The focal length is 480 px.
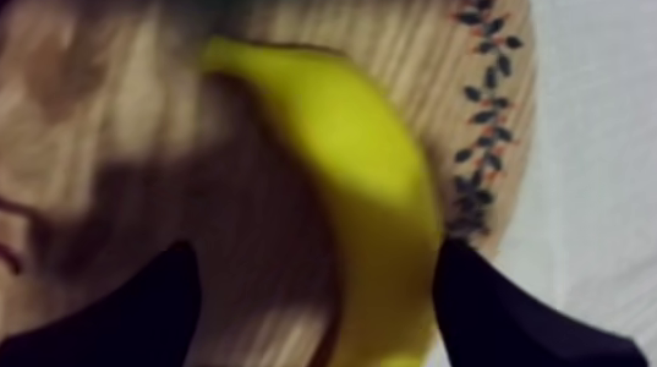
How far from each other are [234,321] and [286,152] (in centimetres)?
6.3

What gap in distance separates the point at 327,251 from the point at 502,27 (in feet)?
0.33

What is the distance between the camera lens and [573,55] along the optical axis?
7.11 inches

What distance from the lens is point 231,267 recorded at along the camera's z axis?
159mm

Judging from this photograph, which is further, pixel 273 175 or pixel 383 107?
pixel 273 175

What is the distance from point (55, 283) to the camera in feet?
0.47

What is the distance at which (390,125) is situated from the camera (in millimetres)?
131

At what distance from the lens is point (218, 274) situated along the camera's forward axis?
158 millimetres

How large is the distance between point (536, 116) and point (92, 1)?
0.562ft

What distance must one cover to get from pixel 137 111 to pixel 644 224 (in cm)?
25.5

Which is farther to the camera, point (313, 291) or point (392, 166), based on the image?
point (313, 291)

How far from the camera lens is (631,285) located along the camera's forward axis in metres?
0.23

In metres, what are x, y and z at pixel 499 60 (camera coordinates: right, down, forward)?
(0.061, -0.044, 0.159)

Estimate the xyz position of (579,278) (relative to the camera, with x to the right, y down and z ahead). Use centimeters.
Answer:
(12.8, 4.9, 21.5)

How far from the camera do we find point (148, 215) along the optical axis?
148 millimetres

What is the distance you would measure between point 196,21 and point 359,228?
8.0cm

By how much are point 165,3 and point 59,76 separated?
0.04 metres

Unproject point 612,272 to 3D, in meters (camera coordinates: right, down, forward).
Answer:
(0.155, 0.050, 0.224)

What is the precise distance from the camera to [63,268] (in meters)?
0.14

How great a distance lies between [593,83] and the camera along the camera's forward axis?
188 millimetres
